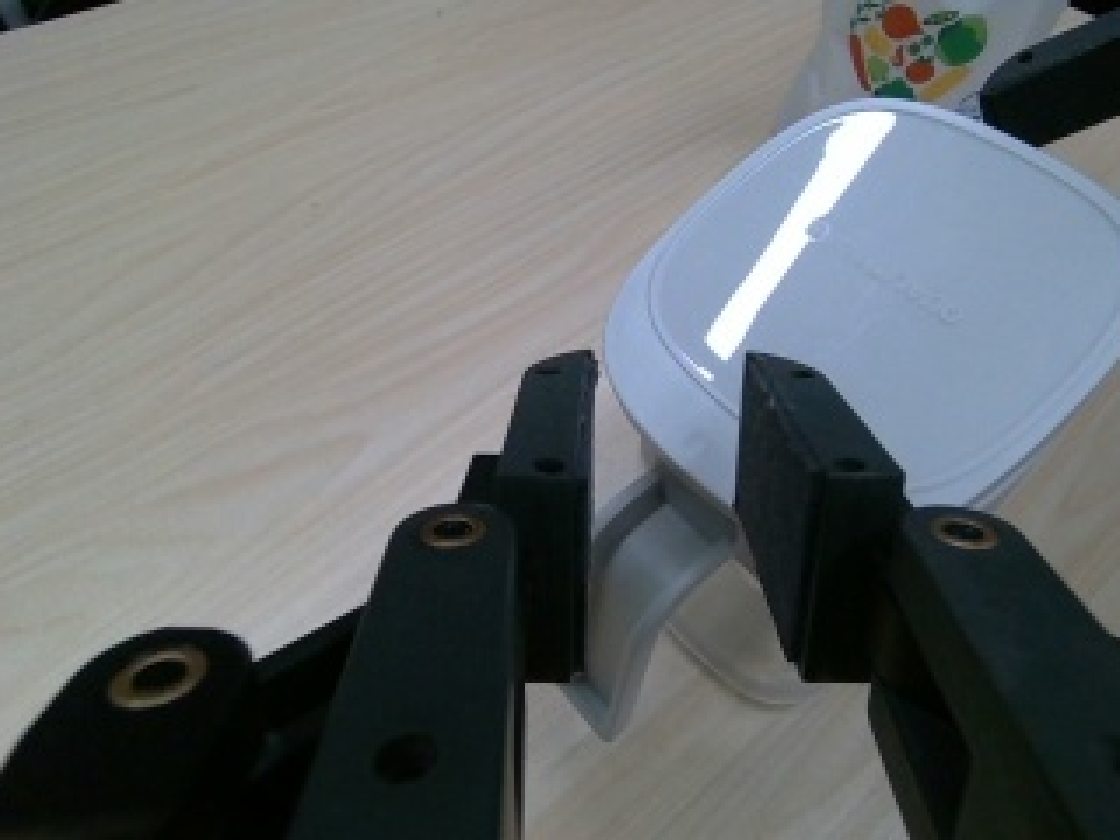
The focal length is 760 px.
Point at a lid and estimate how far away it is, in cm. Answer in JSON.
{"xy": [901, 253], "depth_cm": 14.6}
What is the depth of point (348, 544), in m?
0.237
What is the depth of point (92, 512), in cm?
24.0
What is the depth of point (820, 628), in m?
0.085
